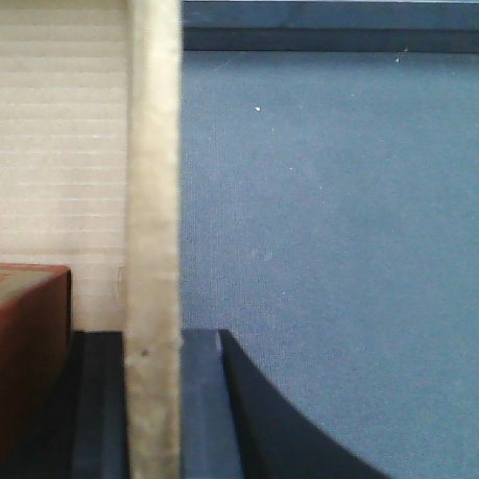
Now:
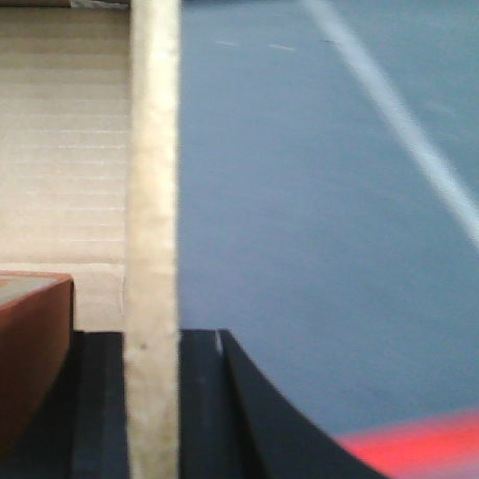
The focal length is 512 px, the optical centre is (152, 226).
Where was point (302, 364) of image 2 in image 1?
[294, 300]
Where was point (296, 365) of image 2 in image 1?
[289, 301]
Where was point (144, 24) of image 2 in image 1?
moved
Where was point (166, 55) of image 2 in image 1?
moved
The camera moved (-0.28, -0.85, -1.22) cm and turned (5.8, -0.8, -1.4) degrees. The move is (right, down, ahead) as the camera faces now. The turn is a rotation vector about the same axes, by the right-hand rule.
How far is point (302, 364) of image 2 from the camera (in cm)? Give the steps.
In image 1: (294, 300)
Lens distortion: small
Corrected for the turn = (294, 300) rotated by (-5.8, 0.8, 1.4) degrees = (302, 358)
Disparity in y = 358 - 364 = -6 px, too small to triangulate
Depth by eye ≈ 51.2 cm
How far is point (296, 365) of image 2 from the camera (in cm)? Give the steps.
In image 1: (289, 301)
Lens distortion: small
Corrected for the turn = (289, 301) rotated by (-5.8, 0.8, 1.4) degrees = (297, 359)
Disparity in y = 359 - 365 = -6 px, too small to triangulate
Depth by eye ≈ 51.4 cm
